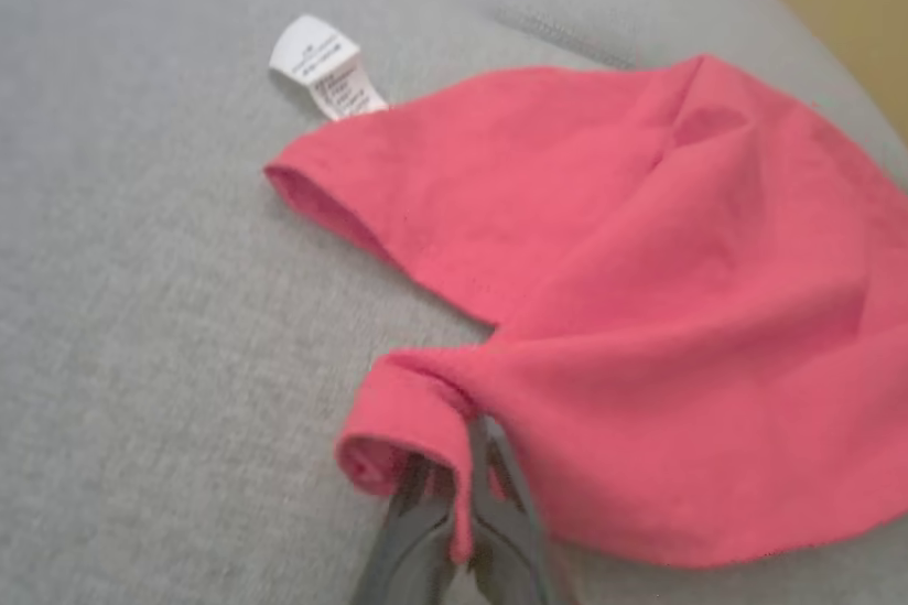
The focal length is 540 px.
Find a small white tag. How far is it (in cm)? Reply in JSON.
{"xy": [314, 57], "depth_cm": 19.0}
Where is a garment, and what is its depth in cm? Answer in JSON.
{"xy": [775, 360], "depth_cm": 17.3}
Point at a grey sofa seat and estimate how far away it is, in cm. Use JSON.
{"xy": [69, 338], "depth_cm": 12.0}
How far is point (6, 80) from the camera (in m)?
0.163
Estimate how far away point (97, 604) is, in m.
0.097
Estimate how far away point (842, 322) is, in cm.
18.8
